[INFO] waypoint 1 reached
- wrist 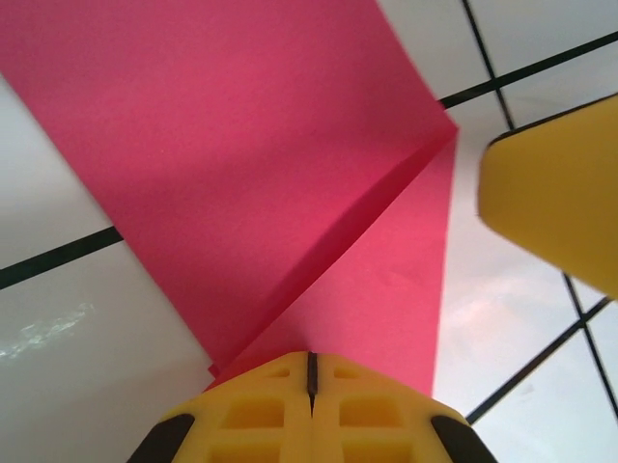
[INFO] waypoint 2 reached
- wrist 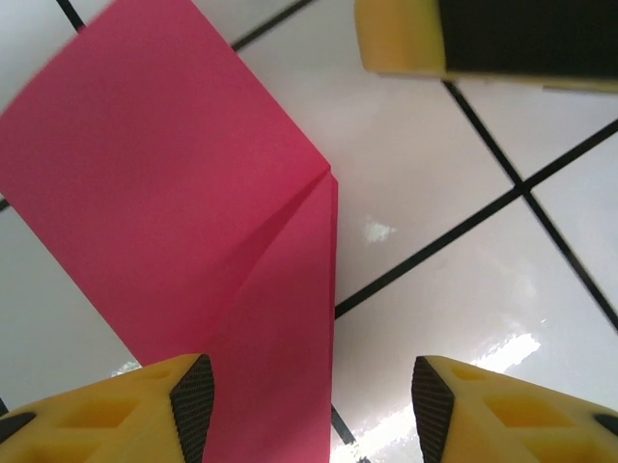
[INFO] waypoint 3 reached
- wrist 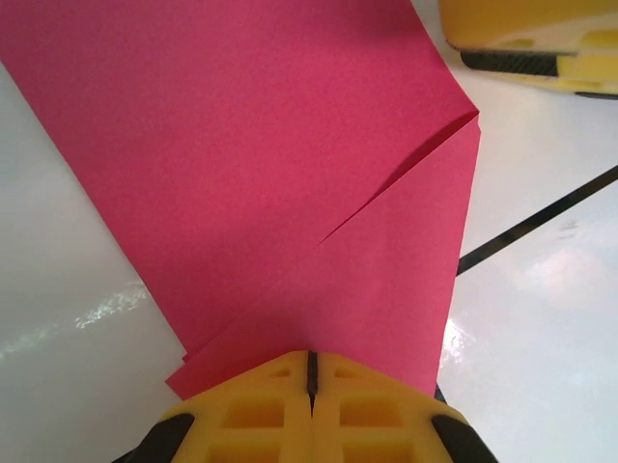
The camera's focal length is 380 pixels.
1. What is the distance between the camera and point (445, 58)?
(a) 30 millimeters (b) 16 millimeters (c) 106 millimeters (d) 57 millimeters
c
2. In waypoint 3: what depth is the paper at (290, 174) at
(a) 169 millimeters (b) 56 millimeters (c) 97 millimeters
c
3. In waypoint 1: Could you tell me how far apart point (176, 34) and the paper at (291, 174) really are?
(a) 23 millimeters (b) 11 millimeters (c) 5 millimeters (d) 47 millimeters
d
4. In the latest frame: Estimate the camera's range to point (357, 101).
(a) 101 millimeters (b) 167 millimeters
a
